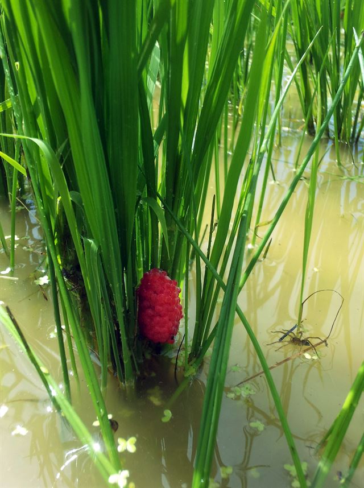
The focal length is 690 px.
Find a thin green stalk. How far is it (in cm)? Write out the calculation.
Location: (309, 210)
Opposite edges: (298, 330), (319, 79)
Apparent size = √((319 − 298)² + (330 − 79)²) = 252 px
True size ≈ 17.0 cm
Depth = focal length × true size ÷ apparent size = 690 × 17.0 ÷ 252 = 46.5 cm
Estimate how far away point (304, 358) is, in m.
0.505
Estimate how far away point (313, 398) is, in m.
0.476
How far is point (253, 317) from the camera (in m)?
0.546
